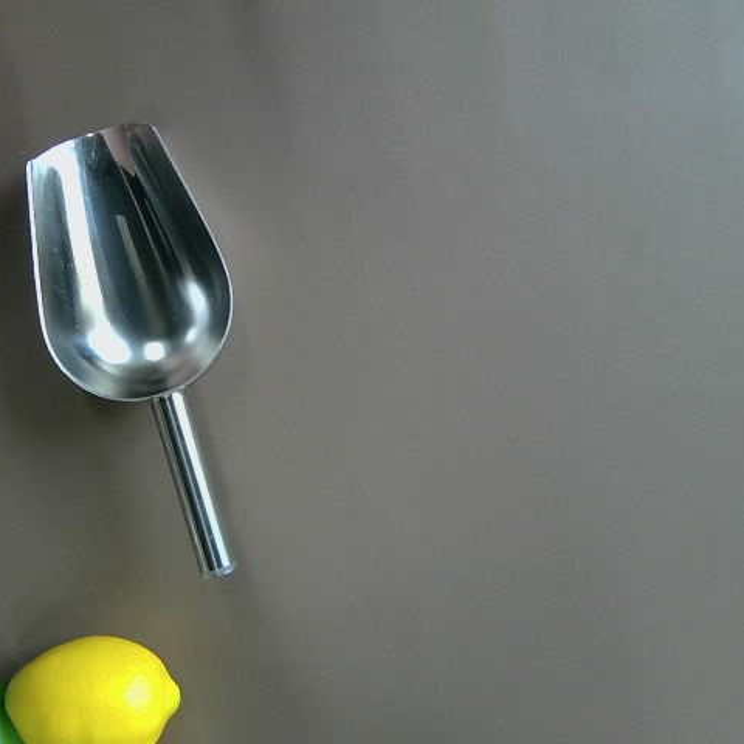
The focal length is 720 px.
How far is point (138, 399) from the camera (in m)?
0.353
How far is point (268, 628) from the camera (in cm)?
42.3
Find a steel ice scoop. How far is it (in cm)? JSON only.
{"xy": [127, 262], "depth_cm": 37.3}
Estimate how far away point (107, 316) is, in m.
0.373
